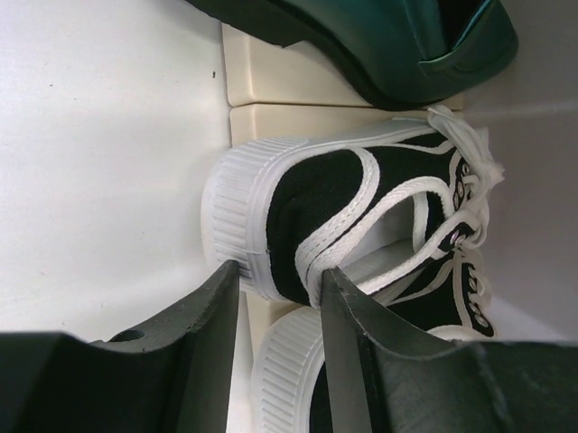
Identify whether the black-and-white sneaker @ 376,200 is left or right of the gripper in the image. -> right
Identify whether the green shoe is left or right of the gripper in the image. -> right
How far does the arm still need to advance before the fingertips are even with the green shoe? -> 10.1 cm
Robot, how far forward along the tool axis is the black-and-white sneaker @ 376,200 from your fingertips? -> 1.0 cm
